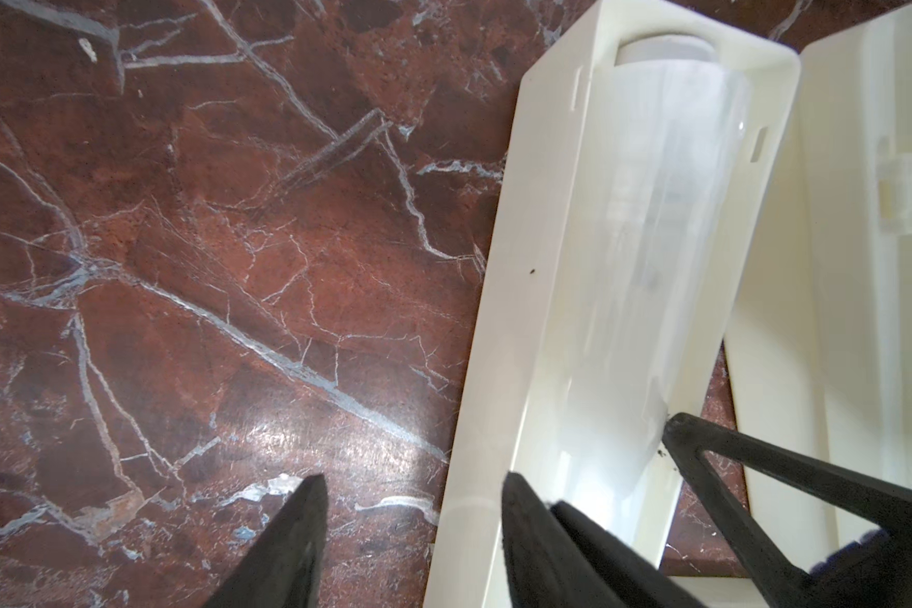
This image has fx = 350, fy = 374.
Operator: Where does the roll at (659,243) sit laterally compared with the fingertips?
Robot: 9.5 centimetres to the right
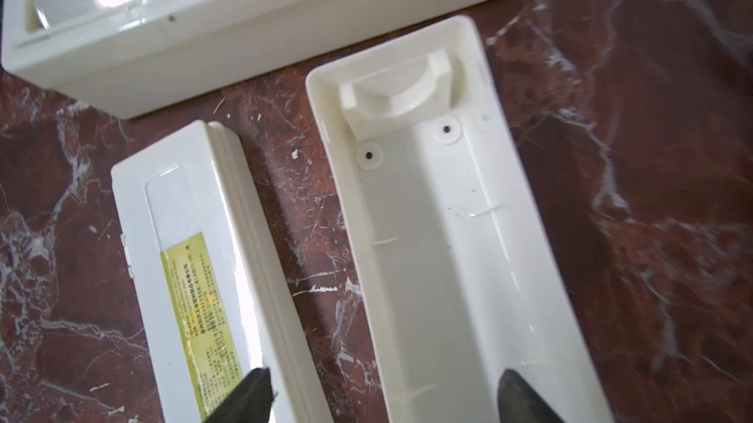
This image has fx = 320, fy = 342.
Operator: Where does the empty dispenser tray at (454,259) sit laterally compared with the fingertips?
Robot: 4.5 centimetres to the right
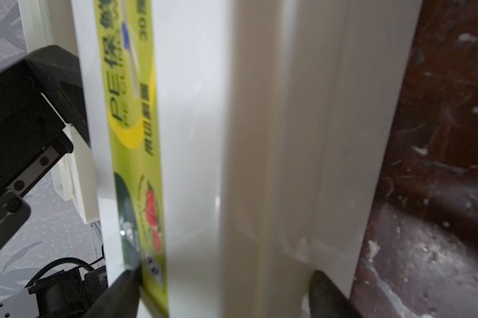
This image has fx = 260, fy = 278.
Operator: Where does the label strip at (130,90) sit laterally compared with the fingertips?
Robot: 2.4 centimetres to the left
